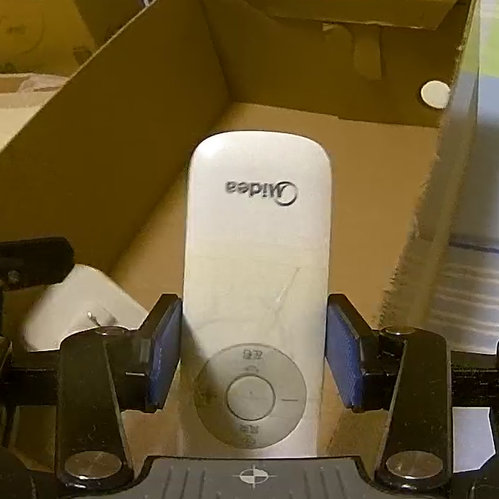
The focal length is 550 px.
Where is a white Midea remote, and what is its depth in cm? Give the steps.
Location: (255, 256)
Endpoints: (183, 291), (327, 298)
Span in pixels = √((327 − 183)² + (298 − 291)²) = 144 px
Real span ≈ 3.6 cm
Depth = focal length × real span / span in pixels = 550 × 3.6 / 144 = 13.8 cm
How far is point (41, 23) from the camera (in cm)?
114.6
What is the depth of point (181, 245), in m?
0.370
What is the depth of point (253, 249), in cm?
13.7
